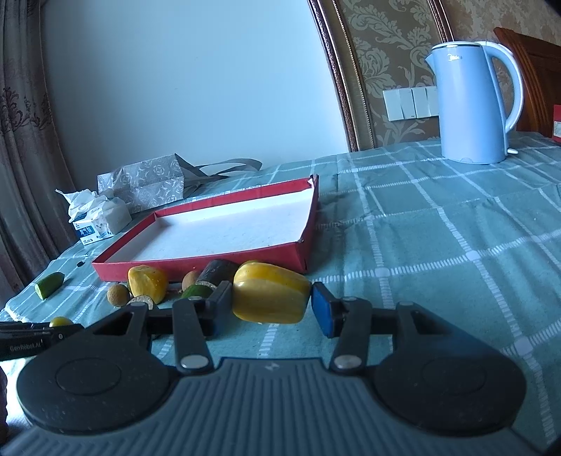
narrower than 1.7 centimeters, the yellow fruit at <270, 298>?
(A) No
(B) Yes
(A)
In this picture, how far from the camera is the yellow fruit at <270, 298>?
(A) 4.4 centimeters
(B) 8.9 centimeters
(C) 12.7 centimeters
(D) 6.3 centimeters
(C)
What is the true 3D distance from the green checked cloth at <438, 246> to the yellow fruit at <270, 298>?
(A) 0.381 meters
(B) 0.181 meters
(B)
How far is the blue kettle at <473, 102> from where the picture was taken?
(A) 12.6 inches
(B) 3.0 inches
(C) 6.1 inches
(A)
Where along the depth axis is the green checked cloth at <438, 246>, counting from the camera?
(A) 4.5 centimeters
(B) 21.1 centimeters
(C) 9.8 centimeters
(B)
